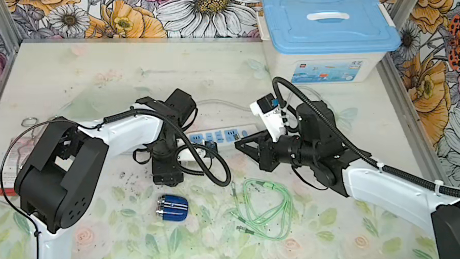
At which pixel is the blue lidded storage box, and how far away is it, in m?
(308, 36), 1.016 m
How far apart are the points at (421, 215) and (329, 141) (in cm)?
21.4
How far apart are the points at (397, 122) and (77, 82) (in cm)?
90.2
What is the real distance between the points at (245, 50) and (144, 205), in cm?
57.8
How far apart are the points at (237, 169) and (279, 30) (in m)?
0.372
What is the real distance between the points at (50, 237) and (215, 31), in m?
0.863
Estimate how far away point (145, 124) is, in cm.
65.8
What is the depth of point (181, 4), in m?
1.180
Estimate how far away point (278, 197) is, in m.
0.918
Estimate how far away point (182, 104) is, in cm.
80.4
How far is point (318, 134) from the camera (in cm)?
70.3
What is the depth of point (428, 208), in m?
0.490
